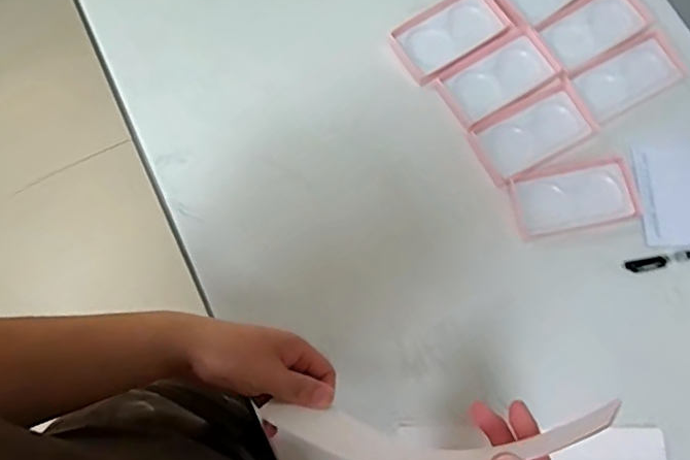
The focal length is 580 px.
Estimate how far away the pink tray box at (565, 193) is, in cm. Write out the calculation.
Edges: (511, 207), (634, 184)
True span ≈ 15.0 cm
Span in pixels = √((634 - 511)² + (207 - 184)²) = 125 px
Depth = focal length × true span / span in pixels = 580 × 15.0 / 125 = 69.6 cm
